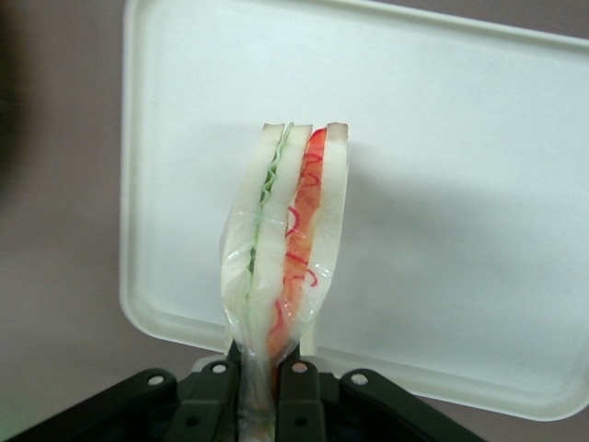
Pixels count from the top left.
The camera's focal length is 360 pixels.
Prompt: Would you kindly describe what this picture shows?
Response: A black gripper is holding a plastic-wrapped sandwich above a white tray on a grayish-brown surface.

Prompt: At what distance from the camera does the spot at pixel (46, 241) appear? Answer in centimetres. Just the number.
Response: 29.3

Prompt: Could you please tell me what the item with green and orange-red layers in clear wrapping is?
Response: It is a sandwich wrapped in clear plastic.

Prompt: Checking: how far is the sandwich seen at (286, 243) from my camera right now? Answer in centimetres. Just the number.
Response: 13.8

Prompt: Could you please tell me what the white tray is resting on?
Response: A grayish-brown surface.

